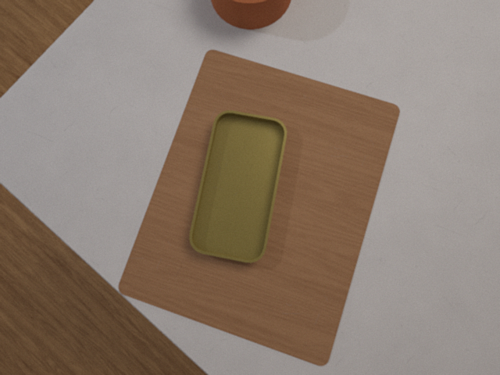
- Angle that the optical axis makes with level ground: 82 degrees
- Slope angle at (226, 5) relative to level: 90 degrees
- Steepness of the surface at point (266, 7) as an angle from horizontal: 90 degrees
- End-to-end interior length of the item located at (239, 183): 17.1cm
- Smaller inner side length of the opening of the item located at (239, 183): 8.6cm
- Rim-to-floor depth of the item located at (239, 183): 1.1cm
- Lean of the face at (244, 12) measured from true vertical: 0 degrees
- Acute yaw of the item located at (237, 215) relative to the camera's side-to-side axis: 79 degrees
